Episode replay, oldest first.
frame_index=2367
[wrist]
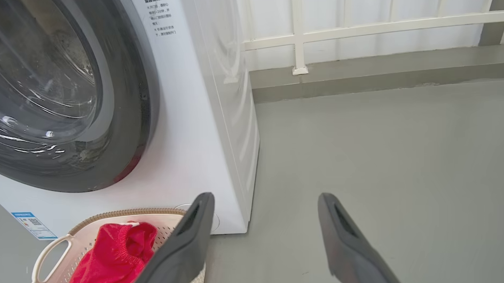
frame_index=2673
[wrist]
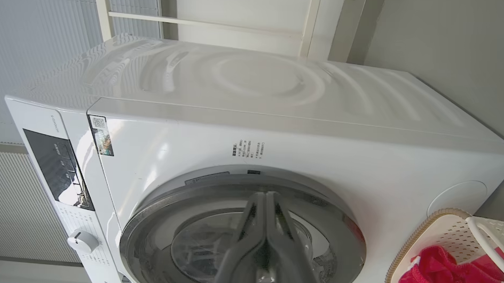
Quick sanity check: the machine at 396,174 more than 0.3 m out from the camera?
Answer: yep
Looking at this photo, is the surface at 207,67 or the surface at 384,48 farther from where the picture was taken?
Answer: the surface at 384,48
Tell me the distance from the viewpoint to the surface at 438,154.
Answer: 0.42 m
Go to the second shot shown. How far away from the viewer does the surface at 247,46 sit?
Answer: 1.34 m
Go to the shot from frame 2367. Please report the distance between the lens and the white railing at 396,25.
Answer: 1.27 m
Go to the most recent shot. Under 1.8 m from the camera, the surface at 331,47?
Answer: yep
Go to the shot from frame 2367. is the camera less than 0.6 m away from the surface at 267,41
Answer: nope
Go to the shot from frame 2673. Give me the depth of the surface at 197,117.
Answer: 0.41 m
